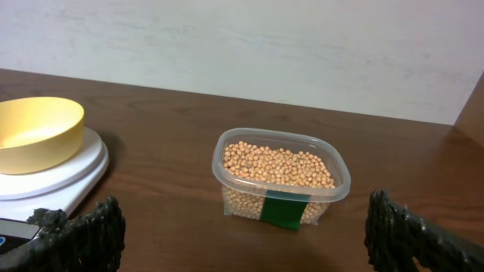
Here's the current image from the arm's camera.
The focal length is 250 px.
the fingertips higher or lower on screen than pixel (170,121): lower
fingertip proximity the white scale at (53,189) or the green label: the green label
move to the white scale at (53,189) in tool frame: left 20.6 cm / down 9.4 cm / forward 14.5 cm
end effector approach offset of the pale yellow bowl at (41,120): 22.8 cm
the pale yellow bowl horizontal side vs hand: left
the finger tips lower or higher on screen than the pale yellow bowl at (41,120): lower
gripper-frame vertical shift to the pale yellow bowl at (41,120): down 4.5 cm
